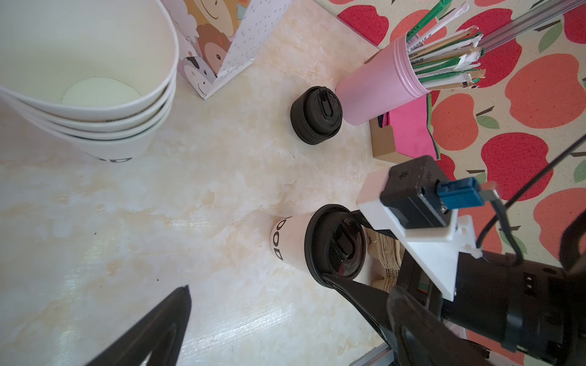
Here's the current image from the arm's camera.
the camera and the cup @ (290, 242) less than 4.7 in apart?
no
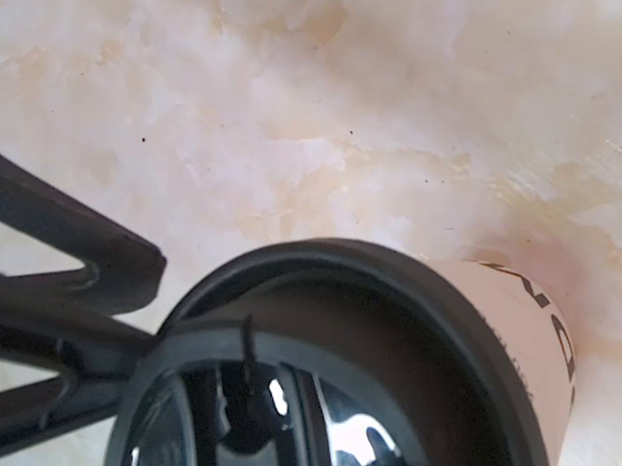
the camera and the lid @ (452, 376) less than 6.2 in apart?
yes
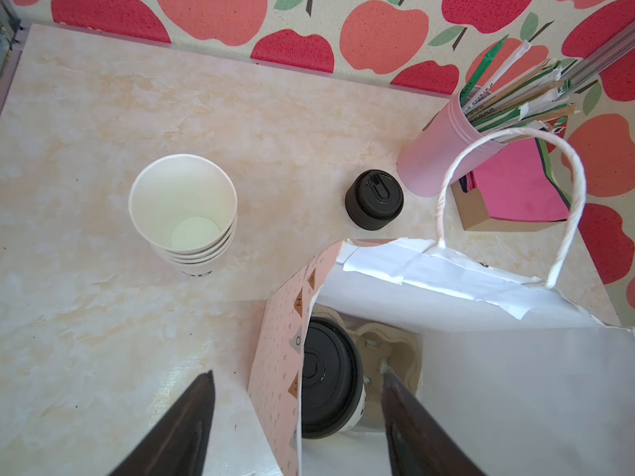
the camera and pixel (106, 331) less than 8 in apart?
no
